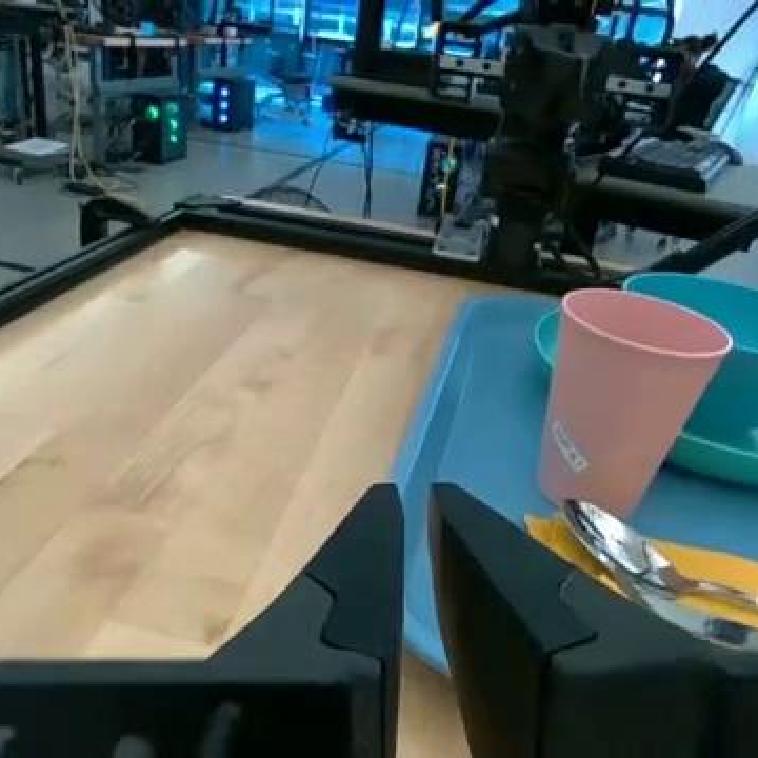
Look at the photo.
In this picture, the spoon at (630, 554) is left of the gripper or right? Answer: right
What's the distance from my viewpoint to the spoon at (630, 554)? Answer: approximately 32.4 centimeters
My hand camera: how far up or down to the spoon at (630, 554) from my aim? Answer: down: 13.0 centimeters
